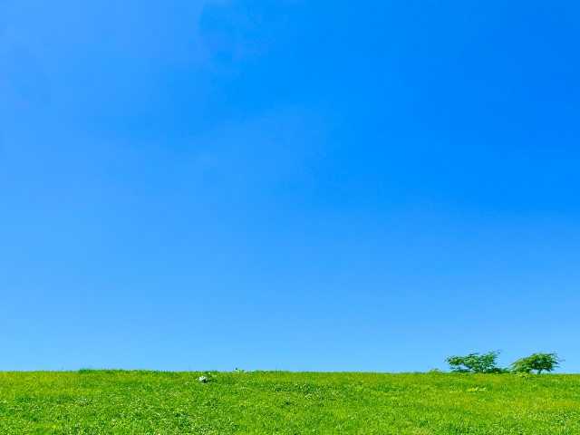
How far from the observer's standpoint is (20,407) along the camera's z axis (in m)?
18.3

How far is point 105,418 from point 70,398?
279 centimetres

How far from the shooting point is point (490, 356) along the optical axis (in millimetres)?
31578

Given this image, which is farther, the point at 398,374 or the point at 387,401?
the point at 398,374

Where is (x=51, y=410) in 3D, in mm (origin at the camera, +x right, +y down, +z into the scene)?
(-8361, 6775, 18062)

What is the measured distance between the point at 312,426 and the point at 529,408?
9506 millimetres

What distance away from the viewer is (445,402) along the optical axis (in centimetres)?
2147

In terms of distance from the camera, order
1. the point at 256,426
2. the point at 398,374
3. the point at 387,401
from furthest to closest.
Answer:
the point at 398,374 → the point at 387,401 → the point at 256,426

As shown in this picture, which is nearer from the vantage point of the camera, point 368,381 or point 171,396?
point 171,396

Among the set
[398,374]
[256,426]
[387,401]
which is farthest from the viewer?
[398,374]

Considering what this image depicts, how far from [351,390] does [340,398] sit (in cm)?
139

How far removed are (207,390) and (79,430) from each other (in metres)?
6.19

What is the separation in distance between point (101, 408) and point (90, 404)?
2.46ft

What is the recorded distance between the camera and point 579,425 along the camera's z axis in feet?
61.6

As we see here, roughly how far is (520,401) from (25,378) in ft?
69.8

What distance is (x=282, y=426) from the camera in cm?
1766

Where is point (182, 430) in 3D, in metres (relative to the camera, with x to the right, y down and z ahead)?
(-3.53, 6.99, 16.97)

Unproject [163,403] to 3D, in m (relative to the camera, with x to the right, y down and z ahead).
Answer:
(-4.73, 6.97, 19.31)

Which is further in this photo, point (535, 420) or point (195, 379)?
point (195, 379)

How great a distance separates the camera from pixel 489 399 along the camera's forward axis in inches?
882

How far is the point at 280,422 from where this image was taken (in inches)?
710

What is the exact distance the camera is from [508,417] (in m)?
19.5

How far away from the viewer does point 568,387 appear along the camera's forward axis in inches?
979
